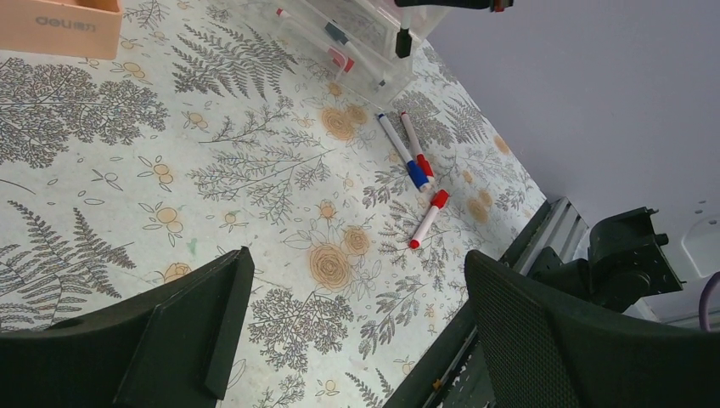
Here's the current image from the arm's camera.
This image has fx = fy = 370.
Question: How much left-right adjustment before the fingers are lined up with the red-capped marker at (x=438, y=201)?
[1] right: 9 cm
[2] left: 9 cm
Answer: 1

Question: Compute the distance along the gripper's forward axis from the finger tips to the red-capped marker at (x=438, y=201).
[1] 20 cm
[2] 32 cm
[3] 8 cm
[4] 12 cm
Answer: 1

